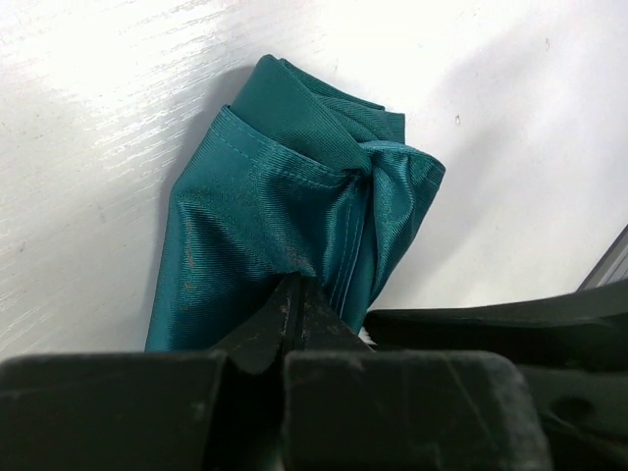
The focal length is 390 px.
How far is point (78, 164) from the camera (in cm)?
10.4
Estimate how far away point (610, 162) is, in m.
0.341
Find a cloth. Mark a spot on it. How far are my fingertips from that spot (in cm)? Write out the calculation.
Where the fingertips would meet: at (301, 282), depth ≈ 14.9 cm
Cloth: at (301, 181), depth ≈ 12.3 cm
Ahead = object depth − fingertip depth = 12.3 − 14.9 = -2.6 cm
Right of the fingertips ≈ 0.1 cm
Down from the fingertips ≈ -3.5 cm
Total distance = √(ahead² + right² + down²) = √((-2.6)² + 0.1² + (-3.5)²) = 4.4 cm
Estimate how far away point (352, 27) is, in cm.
14.4
